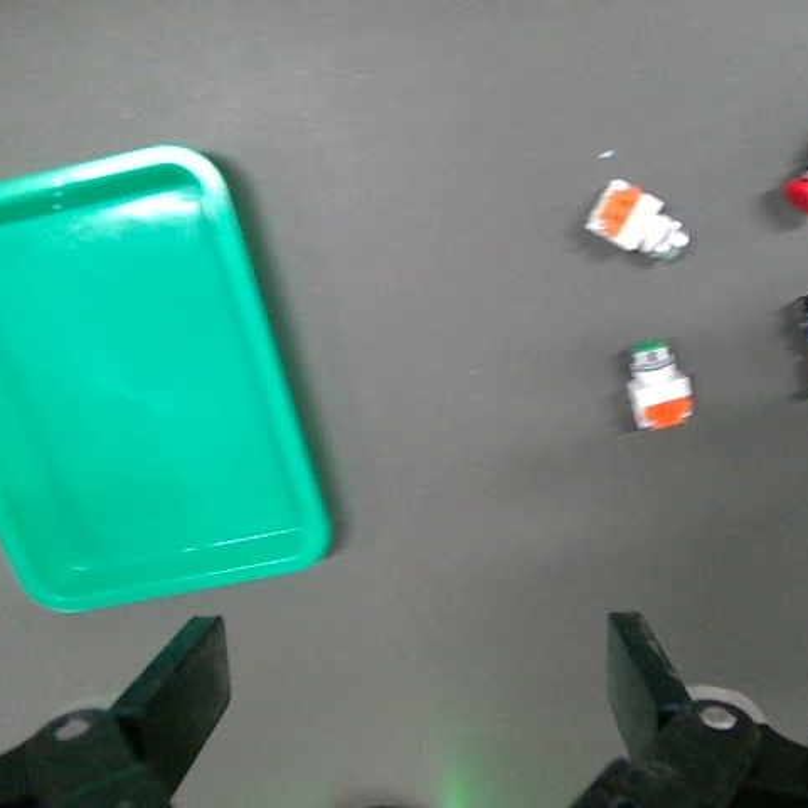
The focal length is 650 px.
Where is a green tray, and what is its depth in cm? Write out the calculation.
Pixel: (98, 362)
Edge pixels: (42, 174), (168, 593)
Apparent size = √((168 − 42)² + (593 − 174)²) = 438 px
Real size ≈ 33.3 cm
Distance from the camera = focal length × real size ÷ apparent size = 650 × 33.3 ÷ 438 = 49.4 cm
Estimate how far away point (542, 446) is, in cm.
52.7
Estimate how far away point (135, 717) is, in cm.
11.4
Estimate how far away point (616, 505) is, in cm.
54.2
